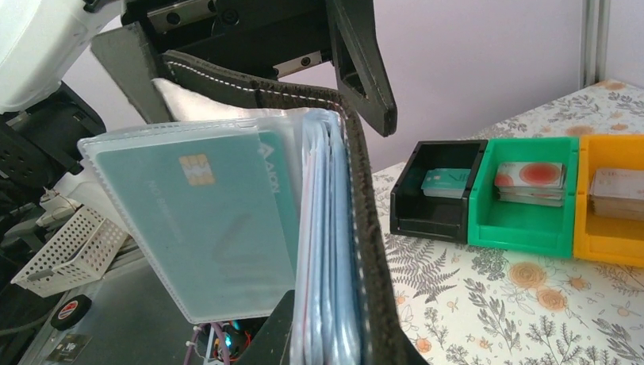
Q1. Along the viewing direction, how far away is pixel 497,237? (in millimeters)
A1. Approx. 448 millimeters

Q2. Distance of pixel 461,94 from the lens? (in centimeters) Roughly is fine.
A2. Approx. 71 centimeters

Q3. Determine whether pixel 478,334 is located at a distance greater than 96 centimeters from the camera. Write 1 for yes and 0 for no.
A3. 0

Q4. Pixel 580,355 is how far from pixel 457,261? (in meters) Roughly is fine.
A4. Approx. 0.17 meters

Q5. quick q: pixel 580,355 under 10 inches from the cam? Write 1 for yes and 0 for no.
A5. 0

